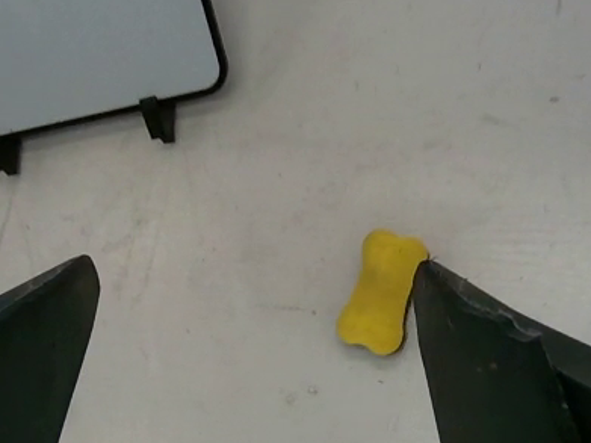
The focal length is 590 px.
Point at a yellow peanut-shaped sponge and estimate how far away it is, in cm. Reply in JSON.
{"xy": [374, 315], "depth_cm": 35.1}
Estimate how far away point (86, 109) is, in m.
0.45
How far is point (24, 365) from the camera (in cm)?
10.9
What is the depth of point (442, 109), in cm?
38.9
